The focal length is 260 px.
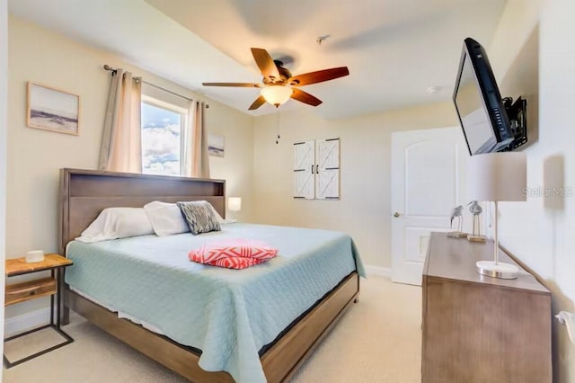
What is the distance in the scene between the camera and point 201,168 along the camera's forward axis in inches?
148

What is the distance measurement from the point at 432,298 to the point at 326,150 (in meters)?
3.37

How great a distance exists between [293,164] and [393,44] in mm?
2688

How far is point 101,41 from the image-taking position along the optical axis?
2.52m

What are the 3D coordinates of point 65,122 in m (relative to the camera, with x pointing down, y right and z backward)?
(-0.65, -2.12, -2.47)

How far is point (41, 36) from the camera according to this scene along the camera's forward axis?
7.60 ft

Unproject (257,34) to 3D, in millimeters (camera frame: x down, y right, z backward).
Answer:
(-1210, -232, -2006)

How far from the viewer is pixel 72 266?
7.28ft

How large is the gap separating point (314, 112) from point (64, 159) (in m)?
3.23

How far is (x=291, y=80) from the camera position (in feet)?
7.34

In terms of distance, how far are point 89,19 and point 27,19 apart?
0.53 metres

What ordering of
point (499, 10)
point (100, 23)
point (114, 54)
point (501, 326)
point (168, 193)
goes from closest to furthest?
point (501, 326) < point (499, 10) < point (100, 23) < point (114, 54) < point (168, 193)

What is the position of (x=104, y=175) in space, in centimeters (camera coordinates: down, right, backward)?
(-16, -186, -265)

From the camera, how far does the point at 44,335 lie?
2156 millimetres

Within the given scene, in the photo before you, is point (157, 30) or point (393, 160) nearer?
point (157, 30)

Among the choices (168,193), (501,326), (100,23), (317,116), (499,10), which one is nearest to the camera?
(501,326)

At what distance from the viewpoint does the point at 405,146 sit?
359 centimetres

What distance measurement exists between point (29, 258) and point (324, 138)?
3.76 metres

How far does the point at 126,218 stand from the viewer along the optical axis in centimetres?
250

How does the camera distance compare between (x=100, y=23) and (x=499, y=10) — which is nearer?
(x=499, y=10)

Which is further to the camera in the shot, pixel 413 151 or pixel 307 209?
pixel 307 209

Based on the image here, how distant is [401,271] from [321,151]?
218cm

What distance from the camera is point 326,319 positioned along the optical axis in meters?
2.09
